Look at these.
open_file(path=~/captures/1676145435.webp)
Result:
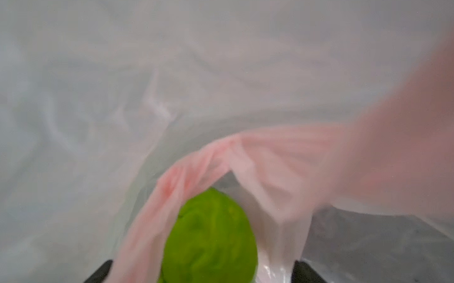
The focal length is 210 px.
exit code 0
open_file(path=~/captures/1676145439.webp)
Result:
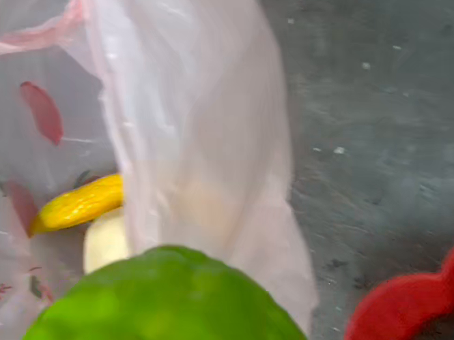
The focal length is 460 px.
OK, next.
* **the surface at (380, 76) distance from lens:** 14.9 inches
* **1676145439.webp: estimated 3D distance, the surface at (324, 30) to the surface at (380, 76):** 2.3 inches
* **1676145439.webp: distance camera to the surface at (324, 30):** 15.5 inches
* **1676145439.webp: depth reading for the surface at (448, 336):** 11.6 inches
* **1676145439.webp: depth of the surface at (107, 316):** 2.9 inches
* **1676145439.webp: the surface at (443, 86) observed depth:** 14.5 inches
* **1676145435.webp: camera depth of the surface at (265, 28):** 7.7 inches
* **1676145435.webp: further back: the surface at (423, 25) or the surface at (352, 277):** the surface at (423, 25)
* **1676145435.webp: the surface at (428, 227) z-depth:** 5.3 inches
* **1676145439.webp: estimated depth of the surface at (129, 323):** 2.9 inches
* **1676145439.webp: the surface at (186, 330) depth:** 2.9 inches
